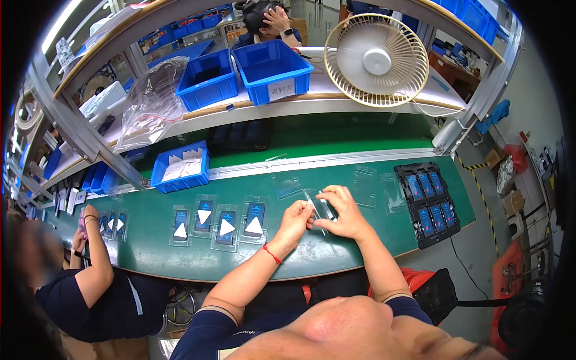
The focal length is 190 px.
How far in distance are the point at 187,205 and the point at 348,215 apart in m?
0.438

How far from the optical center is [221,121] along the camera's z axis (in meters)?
0.389

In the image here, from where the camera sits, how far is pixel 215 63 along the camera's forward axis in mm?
411

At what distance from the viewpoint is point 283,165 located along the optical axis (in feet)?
1.777

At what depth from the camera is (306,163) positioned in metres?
0.546

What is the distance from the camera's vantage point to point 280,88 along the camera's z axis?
12.58 inches

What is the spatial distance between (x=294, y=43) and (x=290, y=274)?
938 millimetres

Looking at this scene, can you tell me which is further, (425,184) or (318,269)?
(425,184)

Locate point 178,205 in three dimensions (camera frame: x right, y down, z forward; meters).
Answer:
(-0.322, 0.069, 0.486)

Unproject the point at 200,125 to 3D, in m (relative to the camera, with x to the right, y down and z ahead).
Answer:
(-0.201, -0.135, 0.387)

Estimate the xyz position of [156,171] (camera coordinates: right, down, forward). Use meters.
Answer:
(-0.416, -0.037, 0.486)

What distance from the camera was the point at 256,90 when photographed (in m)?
0.305

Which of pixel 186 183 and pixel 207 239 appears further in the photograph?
pixel 186 183

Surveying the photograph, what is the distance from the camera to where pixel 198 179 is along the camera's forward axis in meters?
0.487

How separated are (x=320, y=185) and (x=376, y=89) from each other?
29.1cm

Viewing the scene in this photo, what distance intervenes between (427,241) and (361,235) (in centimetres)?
25.1

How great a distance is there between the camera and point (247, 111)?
37.7 cm

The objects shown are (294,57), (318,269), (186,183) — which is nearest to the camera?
(294,57)

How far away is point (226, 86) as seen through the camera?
33.0 cm

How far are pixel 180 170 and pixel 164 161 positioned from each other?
94mm

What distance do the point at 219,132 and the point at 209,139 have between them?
0.142 feet

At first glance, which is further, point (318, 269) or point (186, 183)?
point (186, 183)

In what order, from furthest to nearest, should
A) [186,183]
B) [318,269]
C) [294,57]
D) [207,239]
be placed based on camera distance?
1. [186,183]
2. [207,239]
3. [318,269]
4. [294,57]
